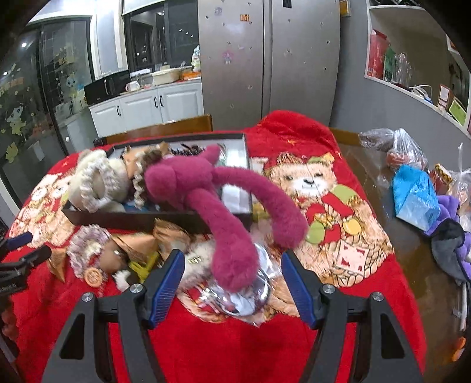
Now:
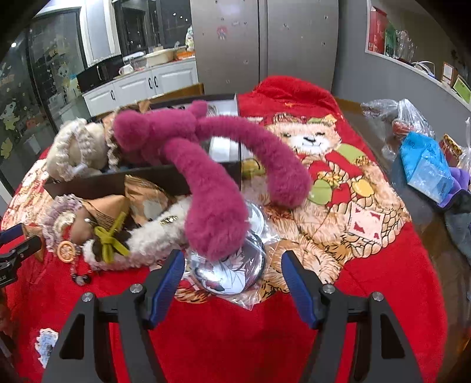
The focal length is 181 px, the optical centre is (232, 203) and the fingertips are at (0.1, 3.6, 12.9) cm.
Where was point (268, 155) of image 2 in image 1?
[275, 207]
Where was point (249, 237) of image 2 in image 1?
[258, 273]
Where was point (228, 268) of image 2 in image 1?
[242, 296]
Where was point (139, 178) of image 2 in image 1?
[166, 222]
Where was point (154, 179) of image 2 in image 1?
[179, 222]
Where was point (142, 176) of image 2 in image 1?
[169, 220]
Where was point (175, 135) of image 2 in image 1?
[197, 186]
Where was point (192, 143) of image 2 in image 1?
[213, 196]
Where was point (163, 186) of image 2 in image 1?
[186, 228]
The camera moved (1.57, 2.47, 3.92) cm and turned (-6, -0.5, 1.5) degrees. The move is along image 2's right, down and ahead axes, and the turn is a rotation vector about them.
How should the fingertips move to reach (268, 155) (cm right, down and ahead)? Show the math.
Match in image 1: (275, 207)
Lens distortion: small
With the camera's turn undone = (275, 207) rotated by (6, 0.5, -1.5) degrees = (277, 187)
Shift in y = 187 - 155 = 32 px
Pixels from centre = 187 - 203 = -16 px
Depth = (focal length × move down - pixels from centre × move ahead) / shift = (181 × 2.47 - (-16) × 3.92) / 32 = (447.07 - (-62.72)) / 32 = 509.79 / 32 = 15.9 cm
Right of the camera ≈ 3.4 cm
Down from the camera ≈ -4.4 cm
From the fingertips = (right, down, depth) - fingertips = (3.4, -4.4, 15.9) - (0.1, 3.6, 12.9) = (3.3, -8.0, 3.0) cm
Between the fingers? no
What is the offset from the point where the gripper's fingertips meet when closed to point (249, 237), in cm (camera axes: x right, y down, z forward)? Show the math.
Match in image 1: (258, 273)
Lens distortion: too large to triangulate
Estimated depth ≈ 13.7 cm
Right of the camera = (x - centre x) × depth / focal length = (249 - 232) × 13.7 / 181 = 1.3 cm
Down from the camera = (y - centre y) × depth / focal length = (237 - 203) × 13.7 / 181 = 2.6 cm
From the fingertips = (right, down, depth) - fingertips = (1.3, 2.6, 13.7) - (0.1, 3.6, 12.9) = (1.2, -1.0, 0.8) cm
Between the fingers? maybe
